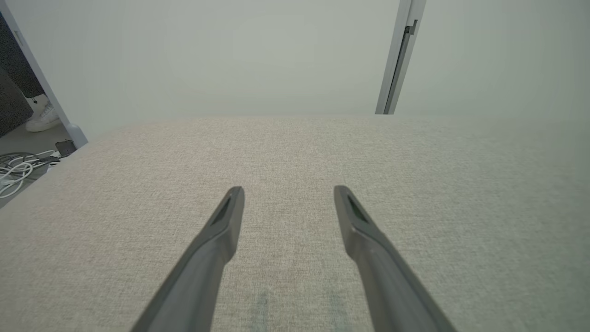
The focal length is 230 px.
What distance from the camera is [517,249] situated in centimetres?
17.6

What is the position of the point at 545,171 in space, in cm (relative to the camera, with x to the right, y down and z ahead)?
(30.7, 1.1, 26.2)

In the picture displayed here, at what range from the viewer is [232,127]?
37.8 cm

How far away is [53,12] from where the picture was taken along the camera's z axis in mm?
495

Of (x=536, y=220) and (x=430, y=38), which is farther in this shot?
(x=430, y=38)

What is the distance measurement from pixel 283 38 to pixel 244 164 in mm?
421

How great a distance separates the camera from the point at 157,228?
0.200m

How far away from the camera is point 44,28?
0.513 metres

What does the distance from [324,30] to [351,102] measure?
0.210 metres

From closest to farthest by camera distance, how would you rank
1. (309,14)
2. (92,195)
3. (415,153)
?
1. (92,195)
2. (415,153)
3. (309,14)

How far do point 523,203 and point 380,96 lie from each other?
0.501 metres

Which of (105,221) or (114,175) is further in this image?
(114,175)

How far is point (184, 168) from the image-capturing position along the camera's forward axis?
10.60 inches

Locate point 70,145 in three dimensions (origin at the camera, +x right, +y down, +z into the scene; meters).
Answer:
(-0.975, -0.072, 0.969)

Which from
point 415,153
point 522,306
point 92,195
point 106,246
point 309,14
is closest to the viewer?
point 522,306

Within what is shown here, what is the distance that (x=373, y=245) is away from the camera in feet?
0.234

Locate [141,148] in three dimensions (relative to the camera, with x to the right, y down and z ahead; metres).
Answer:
(-0.213, -0.019, 0.319)

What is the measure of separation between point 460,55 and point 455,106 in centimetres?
15.4

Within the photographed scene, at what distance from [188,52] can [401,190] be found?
58.8 centimetres

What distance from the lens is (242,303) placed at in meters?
0.151

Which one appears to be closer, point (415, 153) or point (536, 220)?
point (536, 220)

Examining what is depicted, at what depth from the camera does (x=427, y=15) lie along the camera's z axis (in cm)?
53.9

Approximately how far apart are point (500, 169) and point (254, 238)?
0.289 m
